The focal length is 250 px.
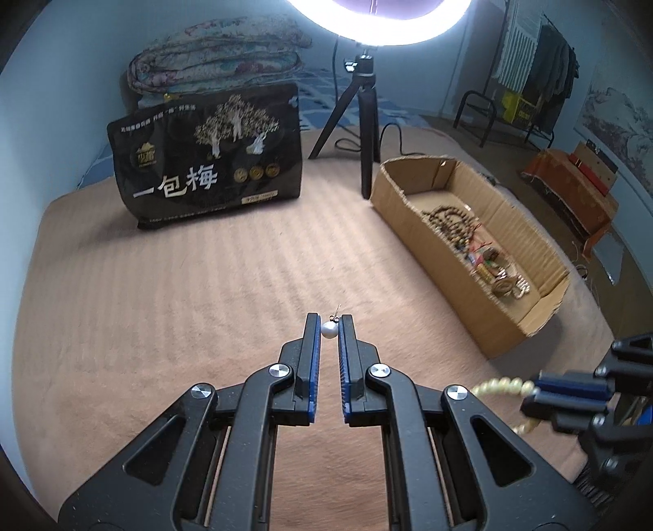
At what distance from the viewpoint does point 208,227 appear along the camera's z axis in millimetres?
284

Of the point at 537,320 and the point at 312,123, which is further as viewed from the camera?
the point at 312,123

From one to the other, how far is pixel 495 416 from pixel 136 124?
35.6 cm

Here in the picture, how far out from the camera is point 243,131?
0.826 feet

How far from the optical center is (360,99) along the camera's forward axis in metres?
0.29

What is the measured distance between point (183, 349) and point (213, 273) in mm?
86

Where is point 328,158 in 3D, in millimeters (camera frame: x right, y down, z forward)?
(2, -171, 412)

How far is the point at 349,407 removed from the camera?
69 millimetres

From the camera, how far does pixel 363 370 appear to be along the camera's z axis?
0.275ft

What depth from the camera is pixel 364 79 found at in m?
0.27

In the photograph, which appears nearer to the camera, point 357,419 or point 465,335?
point 357,419

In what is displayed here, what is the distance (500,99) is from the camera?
1.49 metres

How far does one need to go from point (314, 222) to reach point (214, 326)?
16.8 cm

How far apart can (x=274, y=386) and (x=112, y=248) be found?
322mm

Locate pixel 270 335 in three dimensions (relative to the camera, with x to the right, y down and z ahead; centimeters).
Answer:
(-5.0, 6.8, 21.0)

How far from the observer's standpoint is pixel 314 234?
0.29 metres

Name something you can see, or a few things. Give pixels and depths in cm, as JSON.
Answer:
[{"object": "blanket", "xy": [163, 327], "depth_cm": 19.7}, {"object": "pearl earring", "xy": [329, 329], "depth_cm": 12.3}]

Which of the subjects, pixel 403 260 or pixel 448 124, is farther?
pixel 448 124
